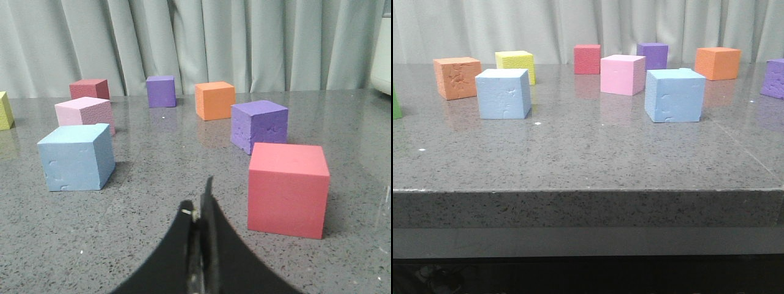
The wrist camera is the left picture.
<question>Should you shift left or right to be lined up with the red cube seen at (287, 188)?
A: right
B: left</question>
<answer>A: right</answer>
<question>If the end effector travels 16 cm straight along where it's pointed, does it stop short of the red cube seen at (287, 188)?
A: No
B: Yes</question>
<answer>A: No</answer>
